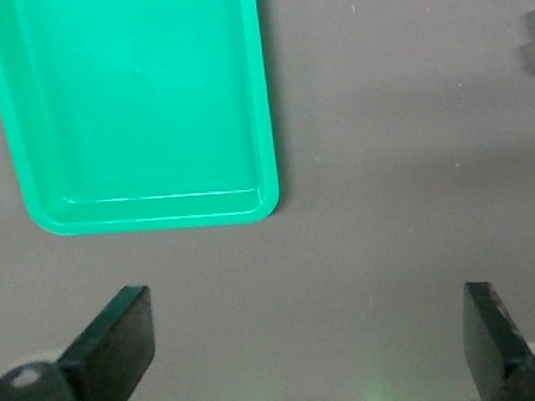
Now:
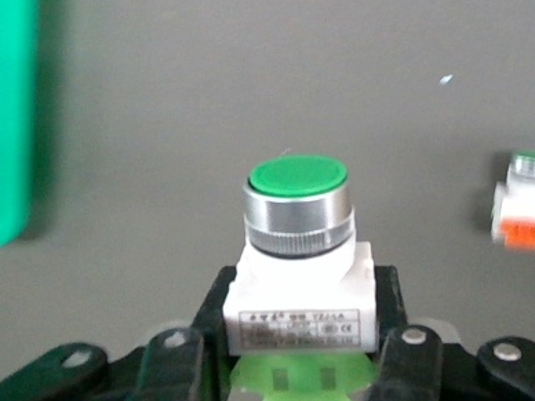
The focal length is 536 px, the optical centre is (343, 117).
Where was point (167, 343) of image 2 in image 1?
on the gripper
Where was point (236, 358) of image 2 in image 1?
on the gripper
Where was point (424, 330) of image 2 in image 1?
on the gripper
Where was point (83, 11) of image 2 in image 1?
[288, 23]
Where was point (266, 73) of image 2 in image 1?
[436, 30]
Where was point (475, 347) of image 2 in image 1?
out of view
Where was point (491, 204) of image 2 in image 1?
out of view
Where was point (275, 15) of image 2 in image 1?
out of view
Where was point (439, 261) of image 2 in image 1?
out of view
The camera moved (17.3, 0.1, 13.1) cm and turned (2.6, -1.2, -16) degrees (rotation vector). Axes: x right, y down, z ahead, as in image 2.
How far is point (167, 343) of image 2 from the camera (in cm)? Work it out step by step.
In image 1: it moves with the camera, so can't triangulate
Depth by eye ≈ 11.5 cm
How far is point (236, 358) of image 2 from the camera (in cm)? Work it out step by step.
In image 1: it moves with the camera, so can't triangulate
Depth by eye ≈ 13.2 cm
